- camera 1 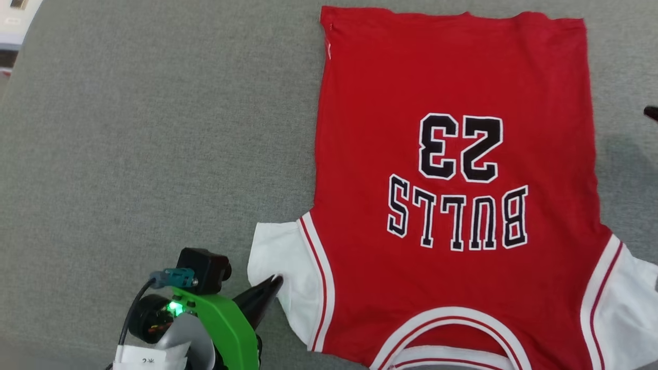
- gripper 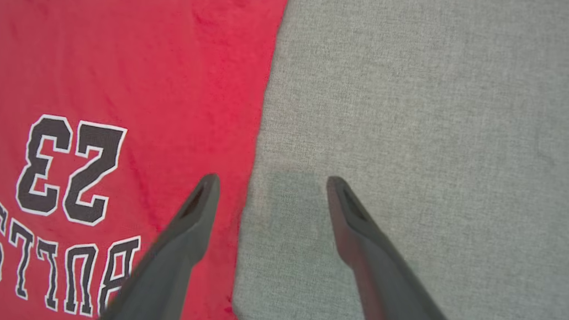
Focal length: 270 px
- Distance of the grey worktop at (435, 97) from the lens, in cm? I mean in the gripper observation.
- 20.1 centimetres
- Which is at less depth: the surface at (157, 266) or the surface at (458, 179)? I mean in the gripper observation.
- the surface at (157, 266)
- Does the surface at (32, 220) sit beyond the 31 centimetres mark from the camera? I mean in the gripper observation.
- nope
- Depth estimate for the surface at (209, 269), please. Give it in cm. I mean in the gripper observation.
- 19.3 centimetres
